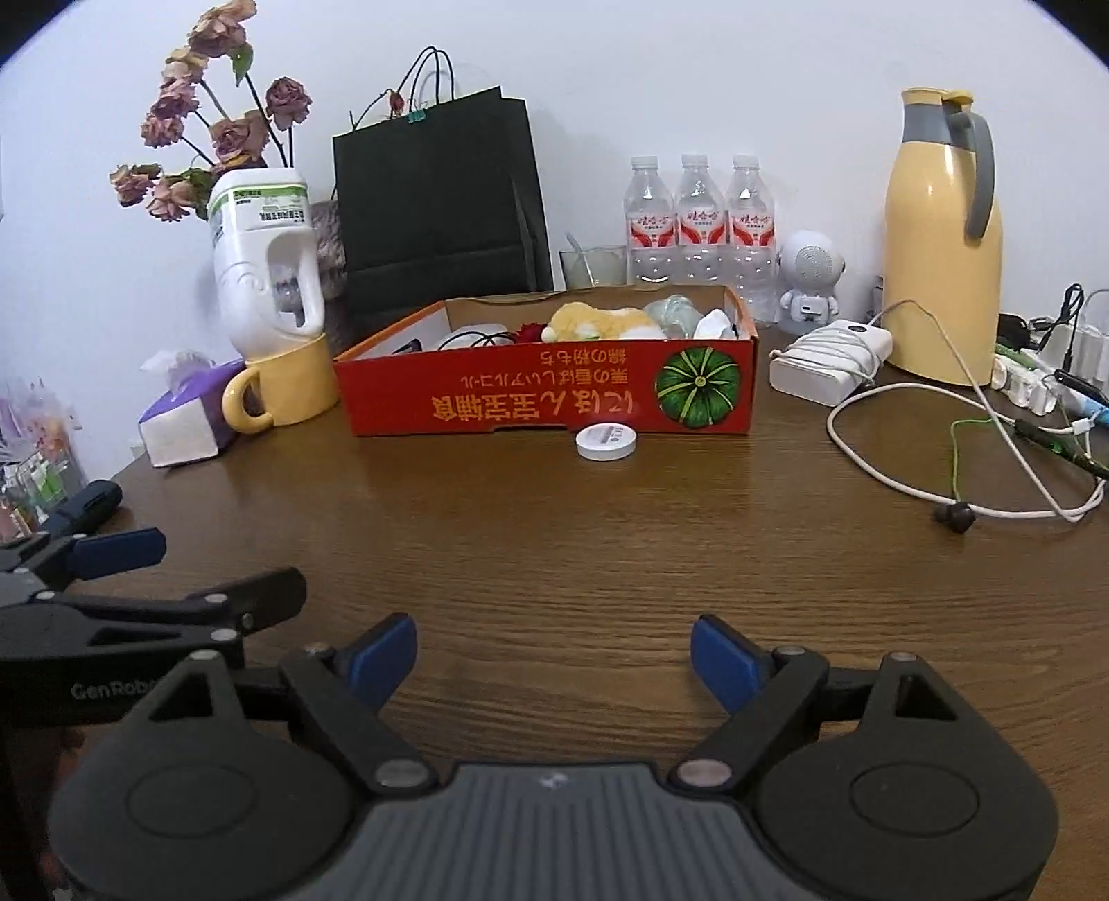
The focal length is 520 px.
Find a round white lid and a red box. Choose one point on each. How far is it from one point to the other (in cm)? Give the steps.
Round white lid: at (605, 441), depth ≈ 33.8 cm
Red box: at (548, 403), depth ≈ 36.4 cm
Offset across the image ≈ 4.8 cm
Depth offset = 36.4 - 33.8 = 2.6 cm
Total distance = sqrt(offset across the image^2 + depth offset^2) = sqrt(4.8^2 + 2.6^2) = 5.5 cm
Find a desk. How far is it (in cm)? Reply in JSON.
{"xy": [555, 555], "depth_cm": 25.9}
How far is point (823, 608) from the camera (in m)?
0.201
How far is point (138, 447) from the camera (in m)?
1.087
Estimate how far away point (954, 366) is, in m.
0.385
